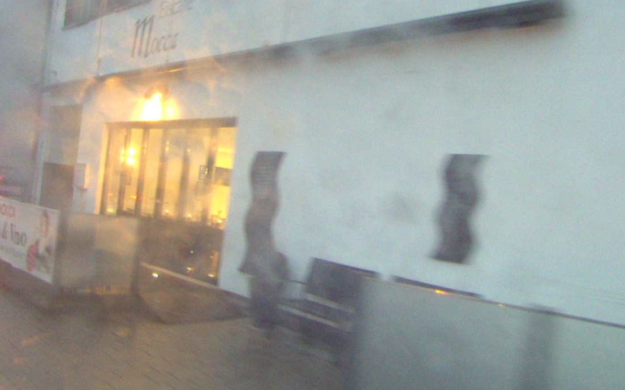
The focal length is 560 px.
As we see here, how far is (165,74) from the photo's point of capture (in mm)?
9430

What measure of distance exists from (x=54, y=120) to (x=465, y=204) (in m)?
11.2

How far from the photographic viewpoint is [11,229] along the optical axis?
7512 millimetres

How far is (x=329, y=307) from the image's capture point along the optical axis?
6349 mm

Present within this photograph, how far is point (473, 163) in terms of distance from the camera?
5.24 m

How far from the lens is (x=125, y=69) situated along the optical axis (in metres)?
10.7

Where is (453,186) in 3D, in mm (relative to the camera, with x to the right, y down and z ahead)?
(1378, -72, 5377)

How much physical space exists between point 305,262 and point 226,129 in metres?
2.45

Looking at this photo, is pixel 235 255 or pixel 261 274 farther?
pixel 235 255

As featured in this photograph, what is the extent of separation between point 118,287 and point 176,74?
386 cm

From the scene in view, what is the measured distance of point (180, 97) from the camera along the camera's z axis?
919 centimetres

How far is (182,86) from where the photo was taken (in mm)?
9107

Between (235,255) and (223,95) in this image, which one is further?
(223,95)

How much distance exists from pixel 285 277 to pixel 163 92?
14.3 ft

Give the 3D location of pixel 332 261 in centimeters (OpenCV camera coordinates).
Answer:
(23, 74, 638)

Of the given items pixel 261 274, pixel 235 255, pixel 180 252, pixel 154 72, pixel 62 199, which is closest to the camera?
pixel 261 274

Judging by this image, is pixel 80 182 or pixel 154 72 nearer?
pixel 154 72

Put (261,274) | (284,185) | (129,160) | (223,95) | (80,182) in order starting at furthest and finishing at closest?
(80,182) > (129,160) > (223,95) > (284,185) > (261,274)

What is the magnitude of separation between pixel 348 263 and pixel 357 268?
0.14 m

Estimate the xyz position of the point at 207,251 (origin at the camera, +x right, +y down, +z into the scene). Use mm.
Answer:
(-1449, 771, 7835)

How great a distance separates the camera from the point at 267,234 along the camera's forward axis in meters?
6.97

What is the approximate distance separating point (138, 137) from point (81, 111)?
1.87m

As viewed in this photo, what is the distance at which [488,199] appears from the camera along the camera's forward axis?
5.11 meters
